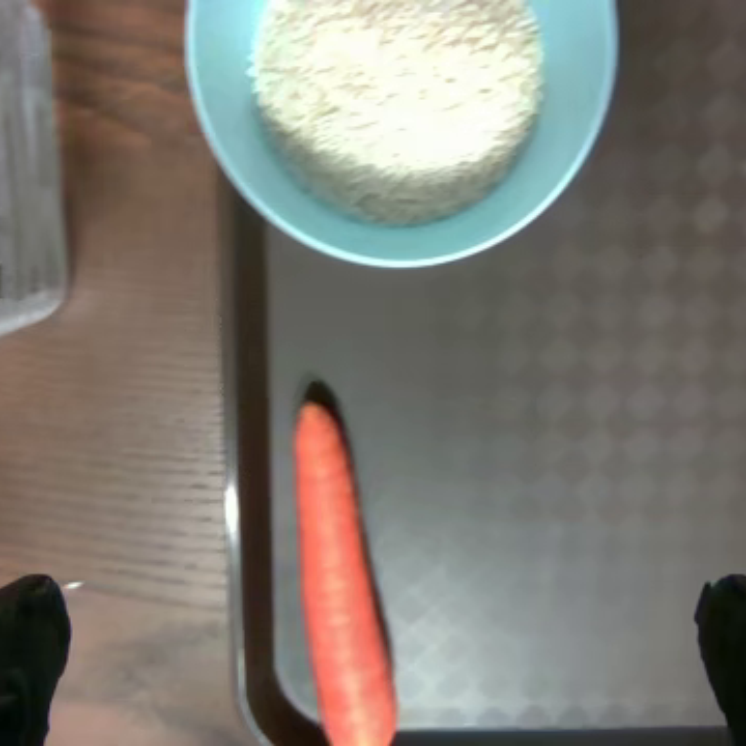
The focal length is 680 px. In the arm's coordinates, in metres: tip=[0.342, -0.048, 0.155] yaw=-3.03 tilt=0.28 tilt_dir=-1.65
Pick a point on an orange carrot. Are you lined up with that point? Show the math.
Orange carrot: at (349, 653)
Where the gripper would land: (361, 386)
Error right in the image ≈ -0.005 m
Error up in the image ≈ -0.095 m
Image right, in the arm's axes = (cos(yaw), sin(yaw)) = (cos(-3.03), sin(-3.03)) = (-0.994, -0.111)
Image up, in the arm's axes = (-sin(yaw), cos(yaw)) = (0.111, -0.994)
Move = error right × image right + error up × image up = -0.005 × (-0.994, -0.111) + (-0.095) × (0.111, -0.994) = (-0.006, 0.095) m
Target = tip + move = (0.342, -0.048) + (-0.006, 0.095) = (0.336, 0.047) m
Distance to move = √((-0.006)² + 0.095²) = 0.095 m
Lined up (within 0.02 m)? 0.095 ≥ 0.02, so no
